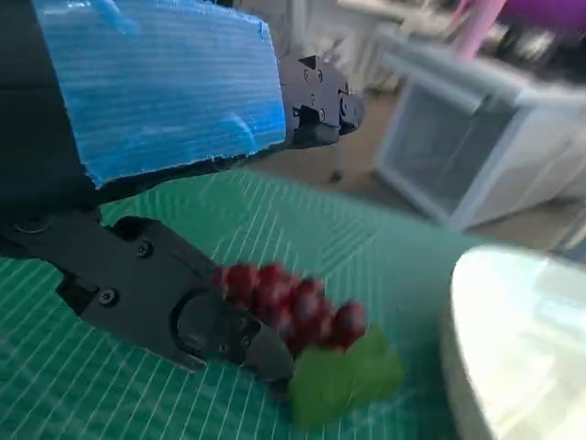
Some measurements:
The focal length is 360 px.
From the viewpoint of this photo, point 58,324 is 0.220 metres away.
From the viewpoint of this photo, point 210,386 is 0.214 metres away.
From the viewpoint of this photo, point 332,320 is 0.213 metres away.
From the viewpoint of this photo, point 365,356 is 0.198 metres away.
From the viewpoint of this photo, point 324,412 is 0.192 metres away.
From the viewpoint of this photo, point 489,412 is 0.242 metres away.
